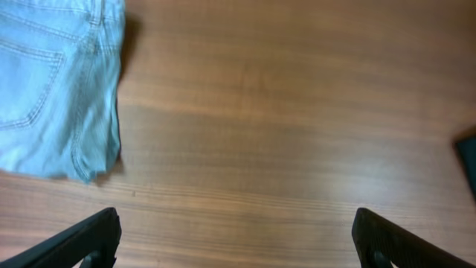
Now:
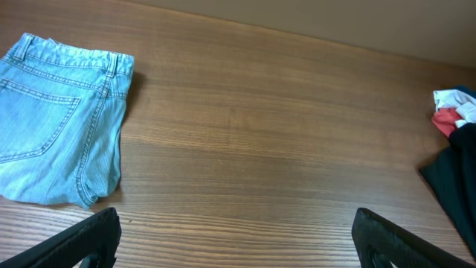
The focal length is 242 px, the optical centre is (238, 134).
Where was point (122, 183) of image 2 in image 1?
[123, 153]
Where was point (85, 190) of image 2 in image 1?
[82, 167]
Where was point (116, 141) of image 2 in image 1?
[112, 106]
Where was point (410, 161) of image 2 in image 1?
[446, 132]
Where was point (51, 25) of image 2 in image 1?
out of view
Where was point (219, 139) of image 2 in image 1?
[230, 103]
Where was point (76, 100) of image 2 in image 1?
[59, 55]
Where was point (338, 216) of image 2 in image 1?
[353, 192]
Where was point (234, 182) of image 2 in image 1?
[244, 153]
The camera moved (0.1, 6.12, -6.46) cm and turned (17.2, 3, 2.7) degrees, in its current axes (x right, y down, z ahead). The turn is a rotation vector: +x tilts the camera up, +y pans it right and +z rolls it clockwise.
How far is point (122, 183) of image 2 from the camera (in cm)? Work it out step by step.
Match in image 1: (123, 153)
Lens distortion: small
Corrected for the turn = (123, 153) rotated by (-17.2, -3, -2.7) degrees = (100, 239)
Disparity in y = 239 - 183 = 56 px
Pixels from centre = 239 - 134 = 105 px
Depth = (focal length * move down - pixels from centre * move ahead) / disparity = (242 * 6.12 - 105 * (-6.46)) / 56 = (1481.04 - (-678.3)) / 56 = 2159.34 / 56 = 38.6 cm
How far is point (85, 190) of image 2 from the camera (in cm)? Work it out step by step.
Match in image 1: (82, 167)
Lens distortion: small
Corrected for the turn = (82, 167) rotated by (-17.2, -3, -2.7) degrees = (50, 259)
Disparity in y = 259 - 190 = 69 px
Pixels from centre = 259 - 134 = 125 px
Depth = (focal length * move down - pixels from centre * move ahead) / disparity = (242 * 6.12 - 125 * (-6.46)) / 69 = (1481.04 - (-807.5)) / 69 = 2288.54 / 69 = 33.2 cm
